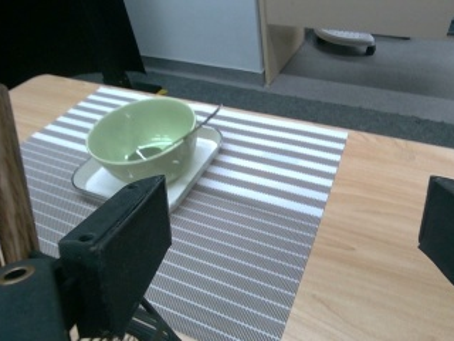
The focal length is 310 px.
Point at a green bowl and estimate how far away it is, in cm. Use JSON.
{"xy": [131, 138], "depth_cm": 39.3}
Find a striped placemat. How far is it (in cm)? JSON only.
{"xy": [246, 218], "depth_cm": 33.1}
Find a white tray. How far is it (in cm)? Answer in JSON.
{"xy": [95, 182], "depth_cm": 38.2}
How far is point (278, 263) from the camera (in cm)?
29.2
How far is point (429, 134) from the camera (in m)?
1.300
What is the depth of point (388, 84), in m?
1.587
